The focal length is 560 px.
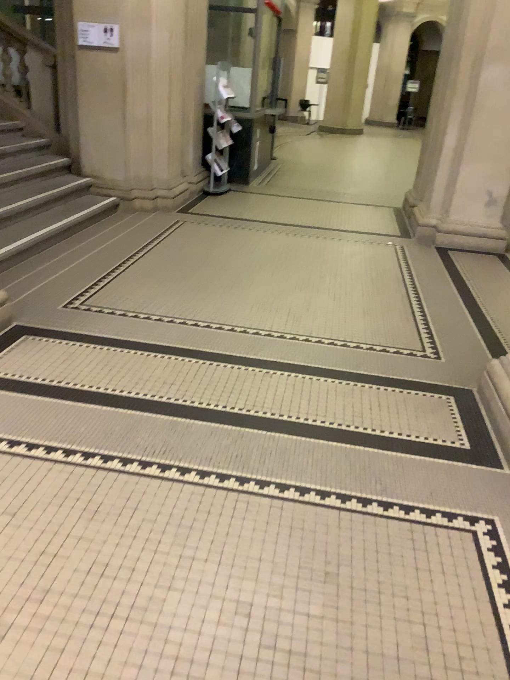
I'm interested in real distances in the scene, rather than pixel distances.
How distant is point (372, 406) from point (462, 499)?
2.34ft

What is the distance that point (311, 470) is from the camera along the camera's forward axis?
2.34 metres

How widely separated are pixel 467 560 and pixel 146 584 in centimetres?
109

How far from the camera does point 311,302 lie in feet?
13.5

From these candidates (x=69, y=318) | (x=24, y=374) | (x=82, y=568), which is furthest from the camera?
(x=69, y=318)

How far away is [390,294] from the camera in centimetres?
441

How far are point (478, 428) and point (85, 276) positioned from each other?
9.58 ft

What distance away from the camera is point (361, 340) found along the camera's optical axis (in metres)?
3.58

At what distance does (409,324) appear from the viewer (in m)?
3.91

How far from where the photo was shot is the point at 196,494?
7.03 feet

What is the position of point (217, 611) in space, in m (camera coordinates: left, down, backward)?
(0.11, 0.84, -1.69)

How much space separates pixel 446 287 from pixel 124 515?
3.56 metres

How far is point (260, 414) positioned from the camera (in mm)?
2695

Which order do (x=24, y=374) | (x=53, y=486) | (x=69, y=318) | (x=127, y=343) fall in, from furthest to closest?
(x=69, y=318)
(x=127, y=343)
(x=24, y=374)
(x=53, y=486)

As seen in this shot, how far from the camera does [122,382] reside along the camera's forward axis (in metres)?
2.85

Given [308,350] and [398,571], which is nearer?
[398,571]

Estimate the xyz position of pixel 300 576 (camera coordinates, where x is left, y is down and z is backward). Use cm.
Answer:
(-15, 79, -183)

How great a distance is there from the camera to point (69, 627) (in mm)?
1596

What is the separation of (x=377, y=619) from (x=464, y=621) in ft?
0.90

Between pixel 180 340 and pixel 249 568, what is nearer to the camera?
pixel 249 568

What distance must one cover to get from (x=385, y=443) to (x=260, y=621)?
1112 mm

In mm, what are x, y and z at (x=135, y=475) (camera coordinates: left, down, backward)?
(466, 562, -2211)
